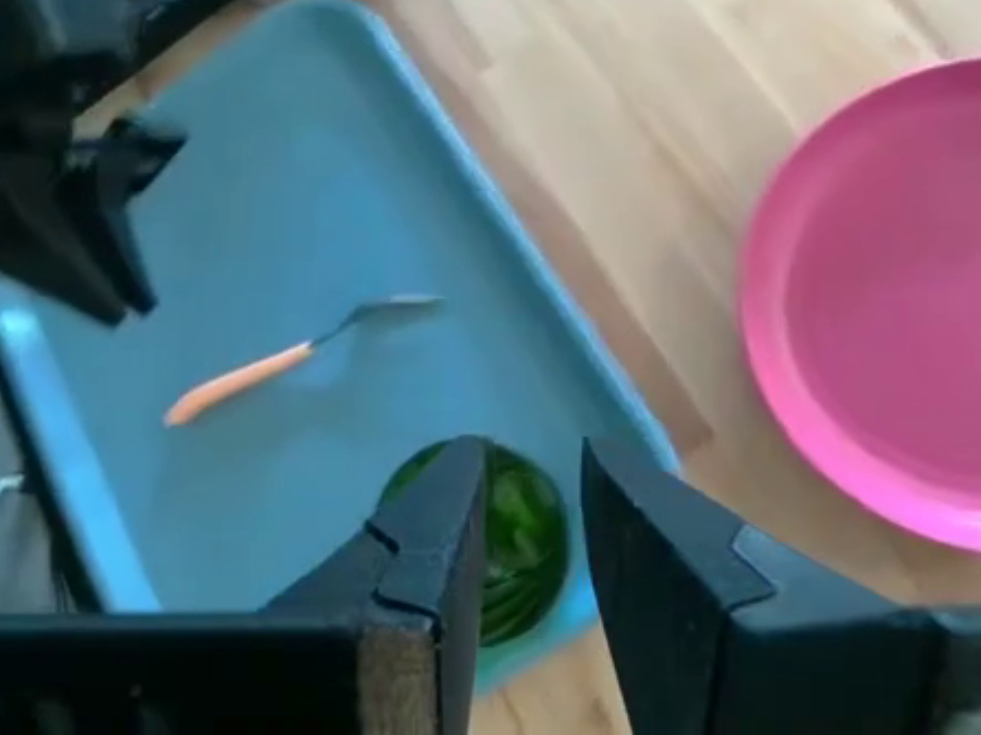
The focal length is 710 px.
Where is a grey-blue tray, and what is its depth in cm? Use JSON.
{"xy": [323, 205], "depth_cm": 48.5}
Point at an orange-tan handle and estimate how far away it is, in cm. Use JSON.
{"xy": [227, 385], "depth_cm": 47.6}
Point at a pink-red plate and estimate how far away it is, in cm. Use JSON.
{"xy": [953, 259], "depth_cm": 37.8}
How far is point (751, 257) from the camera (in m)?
0.381
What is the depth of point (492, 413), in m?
0.433
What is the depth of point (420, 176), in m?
0.470
